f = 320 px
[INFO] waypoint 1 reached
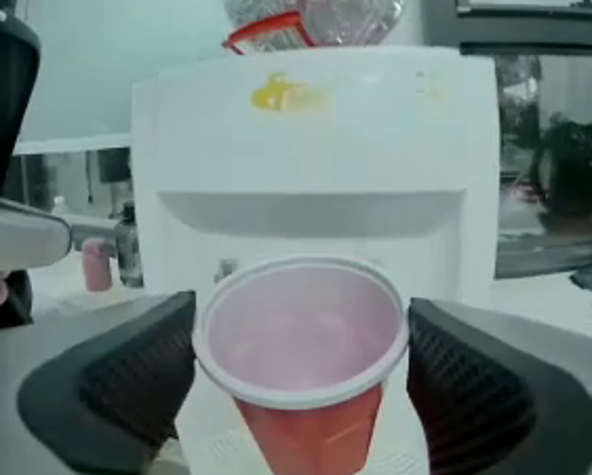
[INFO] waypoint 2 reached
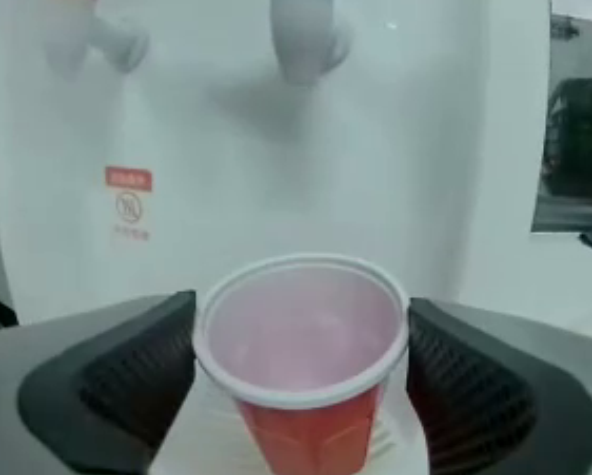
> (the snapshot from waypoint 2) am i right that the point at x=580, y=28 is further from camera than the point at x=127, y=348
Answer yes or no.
yes
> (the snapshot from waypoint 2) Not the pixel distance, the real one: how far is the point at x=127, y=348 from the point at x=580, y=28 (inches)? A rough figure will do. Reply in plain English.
About 42 inches apart.
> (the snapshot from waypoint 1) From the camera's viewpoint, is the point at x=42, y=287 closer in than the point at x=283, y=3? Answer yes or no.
no
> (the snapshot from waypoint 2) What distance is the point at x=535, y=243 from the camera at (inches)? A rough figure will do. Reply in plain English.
Its depth is about 24 inches.
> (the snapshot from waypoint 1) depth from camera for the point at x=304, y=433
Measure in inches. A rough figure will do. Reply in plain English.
Approximately 4 inches.
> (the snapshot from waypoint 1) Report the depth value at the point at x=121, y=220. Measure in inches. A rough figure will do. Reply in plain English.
Around 33 inches.
